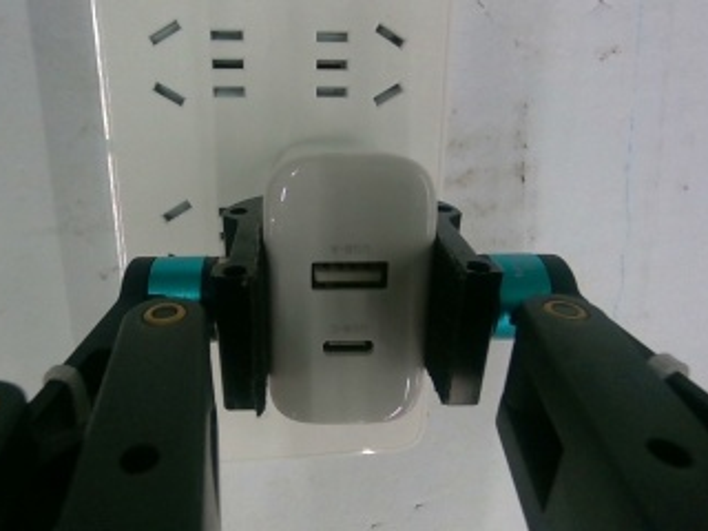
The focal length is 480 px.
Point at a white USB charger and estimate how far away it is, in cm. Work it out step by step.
Position in the image: (341, 293)
Endpoints: (350, 155), (350, 423)
Apparent size = 423 - 155 = 268 px
True size ~ 5.6 cm
Distance = focal length * true size / apparent size = 480 * 5.6 / 268 = 10.0 cm
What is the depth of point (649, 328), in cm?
18.2
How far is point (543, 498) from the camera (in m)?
0.07
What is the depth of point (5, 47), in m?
0.14
